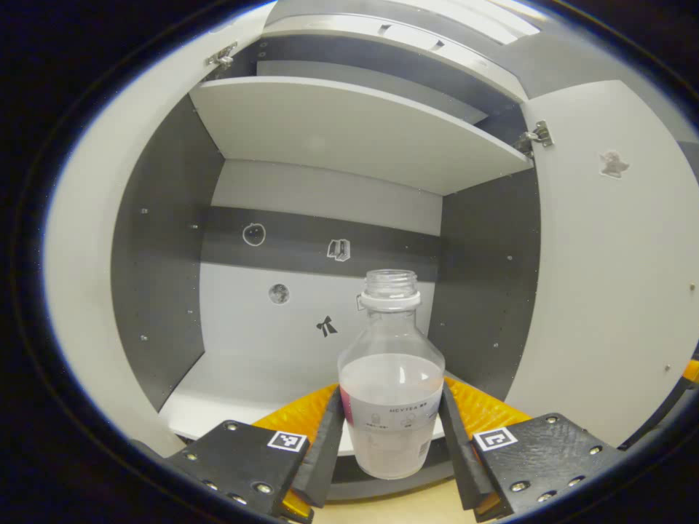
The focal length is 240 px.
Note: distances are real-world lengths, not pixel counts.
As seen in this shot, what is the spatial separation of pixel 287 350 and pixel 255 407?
0.183 metres

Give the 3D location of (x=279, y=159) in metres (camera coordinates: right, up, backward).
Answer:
(-0.146, 0.232, -0.411)

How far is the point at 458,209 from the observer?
0.458 metres

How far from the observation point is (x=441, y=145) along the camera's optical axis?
0.291 meters

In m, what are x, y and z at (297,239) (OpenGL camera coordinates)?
(-0.102, 0.049, -0.443)

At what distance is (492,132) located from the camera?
33.5 cm

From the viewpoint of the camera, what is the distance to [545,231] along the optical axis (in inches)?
9.36

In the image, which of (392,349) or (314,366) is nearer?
(392,349)

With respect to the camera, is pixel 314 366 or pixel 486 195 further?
pixel 314 366

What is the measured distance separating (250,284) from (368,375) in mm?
381

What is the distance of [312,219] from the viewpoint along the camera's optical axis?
449mm

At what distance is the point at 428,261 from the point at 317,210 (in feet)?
0.906

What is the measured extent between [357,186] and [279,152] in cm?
18.2

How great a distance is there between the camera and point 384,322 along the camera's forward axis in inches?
4.32

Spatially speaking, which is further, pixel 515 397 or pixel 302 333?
pixel 302 333

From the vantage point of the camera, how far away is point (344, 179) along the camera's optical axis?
46.4cm

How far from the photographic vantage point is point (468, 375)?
1.155ft

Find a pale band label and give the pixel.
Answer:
(393, 418)
